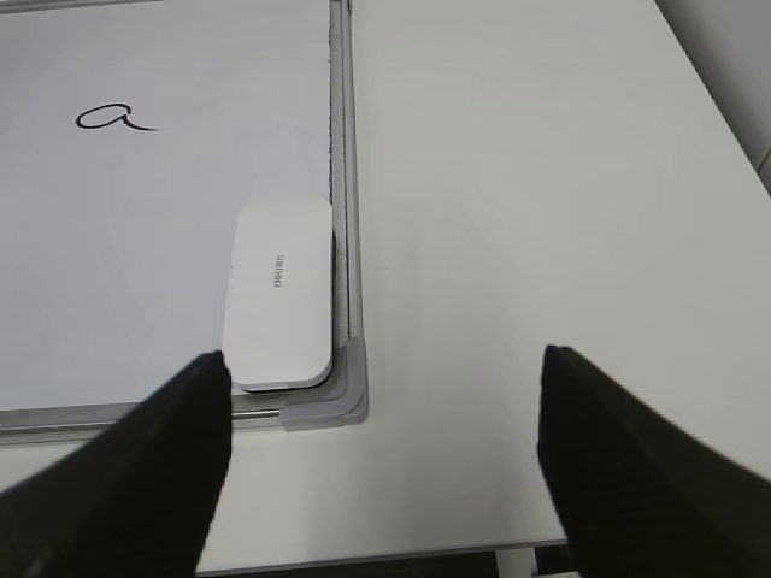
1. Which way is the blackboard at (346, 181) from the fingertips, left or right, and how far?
Roughly 2.1 cm to the left.
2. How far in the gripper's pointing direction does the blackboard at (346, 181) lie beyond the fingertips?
Around 32.0 cm to go.
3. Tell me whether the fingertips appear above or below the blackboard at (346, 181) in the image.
In the image, the fingertips are below the blackboard at (346, 181).
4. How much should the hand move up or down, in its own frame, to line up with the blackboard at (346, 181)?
The gripper should go 4.8 cm down.
